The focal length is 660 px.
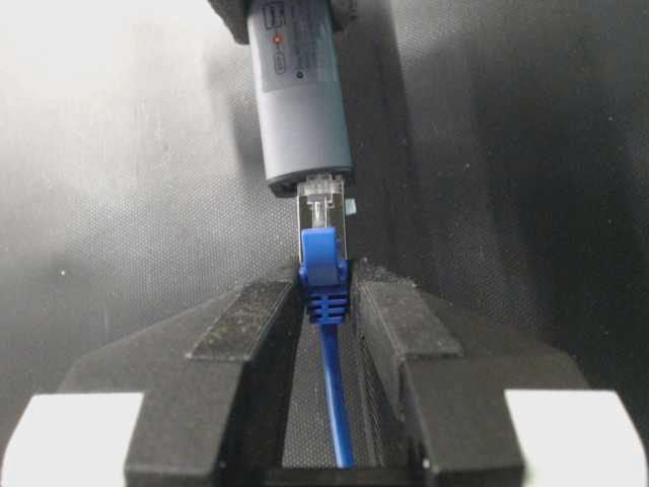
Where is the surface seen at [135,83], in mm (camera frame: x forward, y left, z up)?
(238, 67, 61)

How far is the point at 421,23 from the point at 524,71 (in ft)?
0.126

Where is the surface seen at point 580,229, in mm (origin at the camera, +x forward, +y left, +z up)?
(202, -80, 7)

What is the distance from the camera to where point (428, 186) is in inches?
8.37

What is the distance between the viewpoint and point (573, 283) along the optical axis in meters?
0.199

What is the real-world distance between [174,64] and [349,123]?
0.069 metres

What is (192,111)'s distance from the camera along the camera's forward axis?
232mm

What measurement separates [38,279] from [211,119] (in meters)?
0.082

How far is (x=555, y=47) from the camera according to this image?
8.47 inches

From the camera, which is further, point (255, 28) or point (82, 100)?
point (82, 100)

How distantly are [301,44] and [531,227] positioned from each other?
9.5 cm

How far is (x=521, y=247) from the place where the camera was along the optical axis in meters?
0.204

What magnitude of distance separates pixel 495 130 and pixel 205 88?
0.331ft

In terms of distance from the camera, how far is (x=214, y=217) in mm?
223

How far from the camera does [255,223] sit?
22.0 cm

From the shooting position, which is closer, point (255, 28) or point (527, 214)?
point (255, 28)

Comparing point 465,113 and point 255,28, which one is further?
point 465,113

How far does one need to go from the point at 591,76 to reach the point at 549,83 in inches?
0.53

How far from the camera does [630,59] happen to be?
0.692ft

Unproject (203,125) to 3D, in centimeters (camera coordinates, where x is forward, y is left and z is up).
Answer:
(23.0, 4.1, 4.5)

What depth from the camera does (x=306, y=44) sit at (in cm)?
15.9
